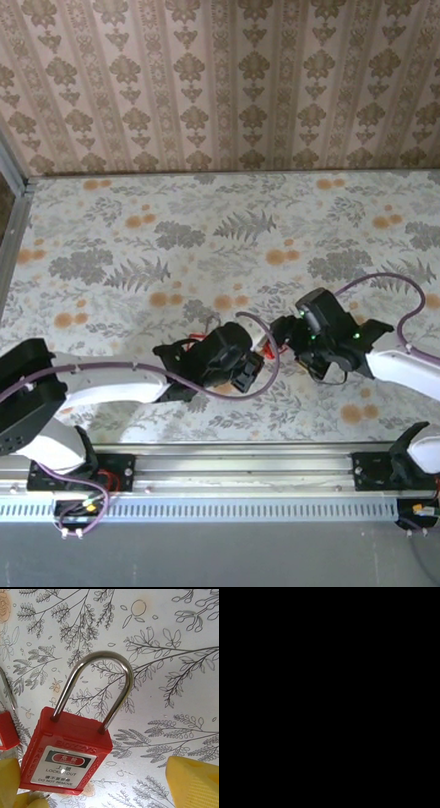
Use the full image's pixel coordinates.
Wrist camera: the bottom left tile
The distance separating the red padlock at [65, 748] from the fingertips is 0.8 inches.
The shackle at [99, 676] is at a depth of 5.3 inches.
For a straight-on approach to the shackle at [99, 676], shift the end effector 0.2 inches to the right and 1.2 inches up.
